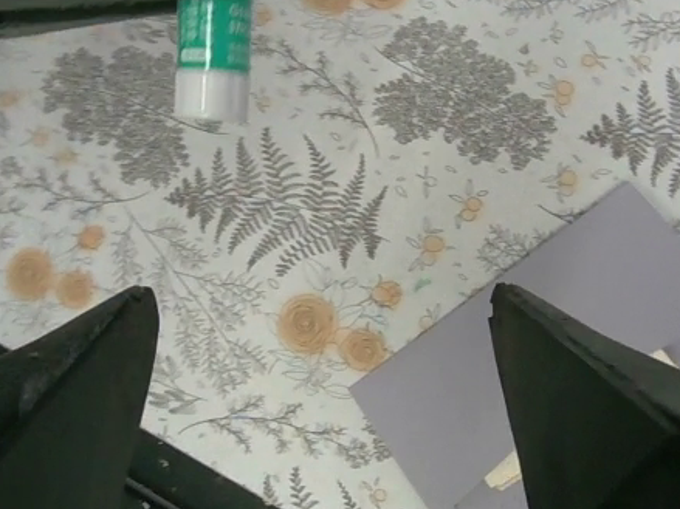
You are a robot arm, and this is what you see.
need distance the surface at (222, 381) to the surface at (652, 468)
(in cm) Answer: 40.1 cm.
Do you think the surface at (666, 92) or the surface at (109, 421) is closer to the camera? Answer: The surface at (109, 421).
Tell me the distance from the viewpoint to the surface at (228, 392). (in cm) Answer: 45.4 cm.
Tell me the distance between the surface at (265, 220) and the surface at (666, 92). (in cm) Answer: 27.3 cm.
